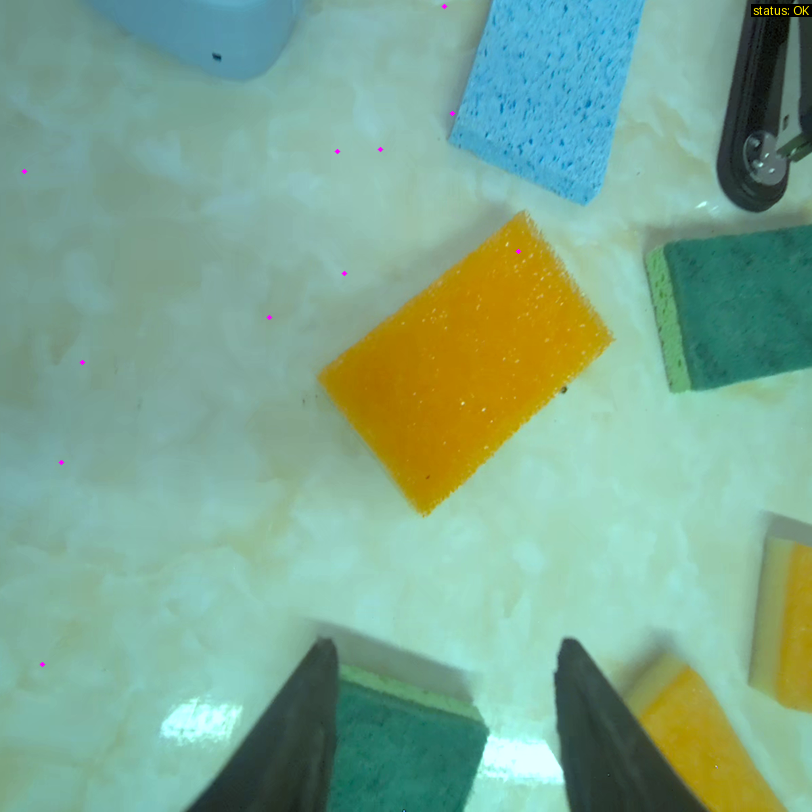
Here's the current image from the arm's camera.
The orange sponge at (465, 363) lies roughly 4.6 in from the fingertips.
